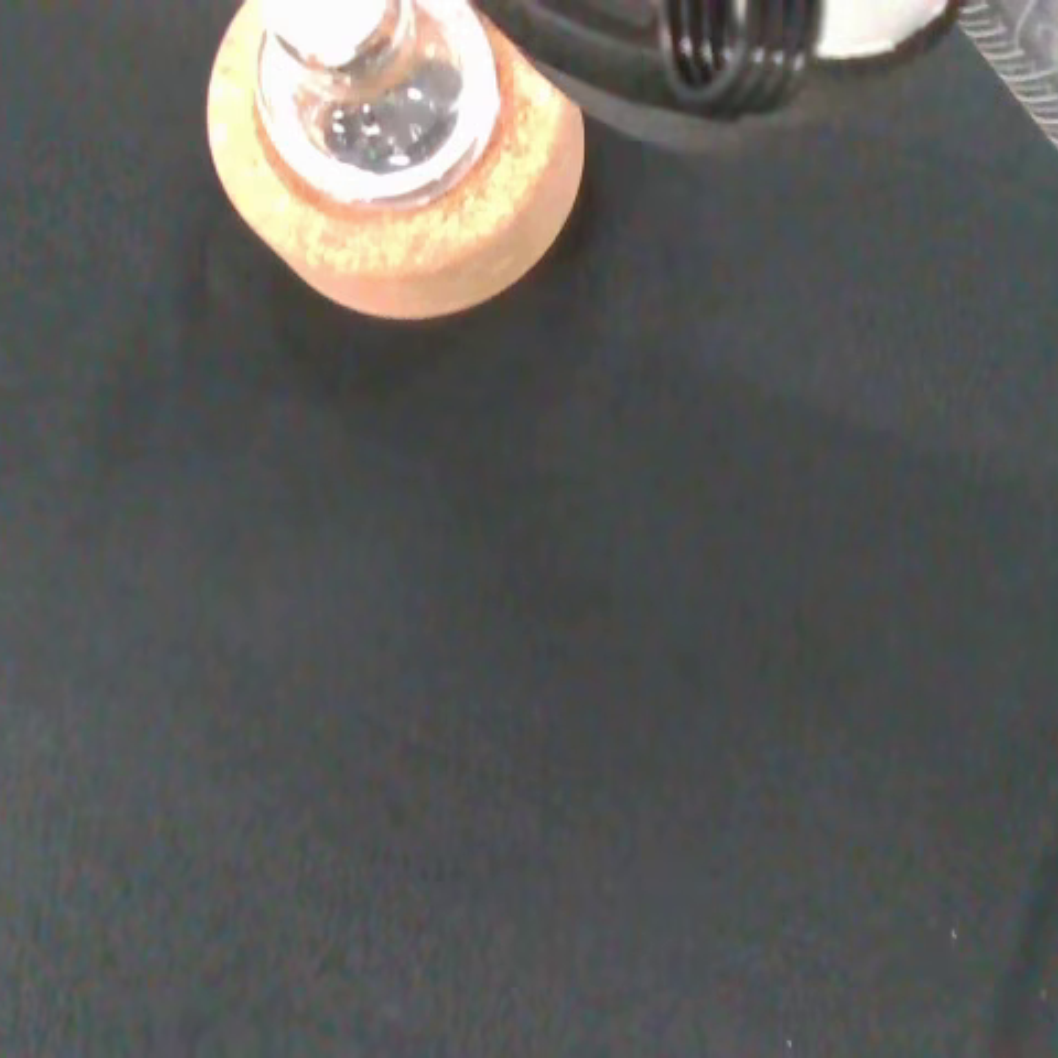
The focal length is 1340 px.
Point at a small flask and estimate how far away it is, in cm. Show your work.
Location: (397, 153)
Opposite edges: (214, 159), (583, 159)
Span in the image = 583 - 214 = 369 px
Physical span ≈ 8.0 cm
Depth = focal length * physical span / span in the image = 1340 * 8.0 / 369 = 29.1 cm
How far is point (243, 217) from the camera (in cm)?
32.2
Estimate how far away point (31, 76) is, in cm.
33.5
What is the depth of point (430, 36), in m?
0.274
